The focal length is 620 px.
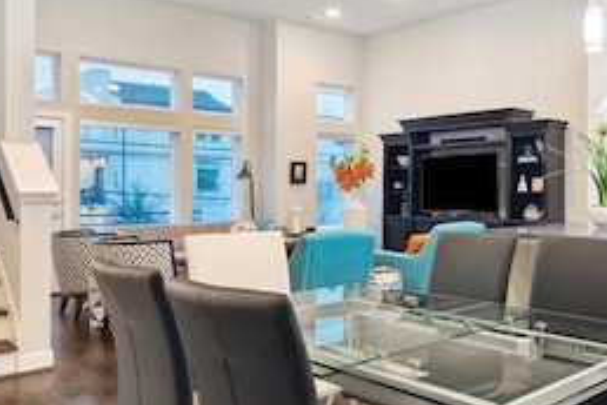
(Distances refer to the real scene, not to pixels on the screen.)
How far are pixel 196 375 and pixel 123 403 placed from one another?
0.62 m

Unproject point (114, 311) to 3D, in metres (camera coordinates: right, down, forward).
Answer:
(-0.47, 0.28, 1.84)

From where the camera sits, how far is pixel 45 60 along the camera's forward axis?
7.67m

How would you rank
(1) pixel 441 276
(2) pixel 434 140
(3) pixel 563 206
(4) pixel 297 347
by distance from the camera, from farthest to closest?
(2) pixel 434 140
(3) pixel 563 206
(1) pixel 441 276
(4) pixel 297 347

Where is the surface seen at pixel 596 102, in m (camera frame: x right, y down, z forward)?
(2.80, -0.97, 5.49)

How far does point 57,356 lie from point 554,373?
4.10 m

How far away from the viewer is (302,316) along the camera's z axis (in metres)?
2.48

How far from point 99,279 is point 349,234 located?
2491 millimetres

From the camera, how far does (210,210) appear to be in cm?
873

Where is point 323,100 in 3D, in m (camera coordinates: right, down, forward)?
(0.37, -1.50, 9.24)

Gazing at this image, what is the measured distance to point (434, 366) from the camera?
1.77 m

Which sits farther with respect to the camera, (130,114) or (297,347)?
(130,114)

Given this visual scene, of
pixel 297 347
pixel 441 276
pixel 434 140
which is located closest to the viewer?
pixel 297 347

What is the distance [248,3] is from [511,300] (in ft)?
18.4

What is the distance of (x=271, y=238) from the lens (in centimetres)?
288

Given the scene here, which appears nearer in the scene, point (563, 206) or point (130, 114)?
point (563, 206)

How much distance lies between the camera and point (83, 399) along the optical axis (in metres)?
3.98

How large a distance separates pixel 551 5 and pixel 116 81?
524cm

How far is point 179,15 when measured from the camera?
8.38m

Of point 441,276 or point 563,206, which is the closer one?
point 441,276

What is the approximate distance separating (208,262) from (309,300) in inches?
18.0

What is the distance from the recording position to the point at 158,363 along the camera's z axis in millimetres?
1694

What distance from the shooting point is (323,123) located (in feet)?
29.8
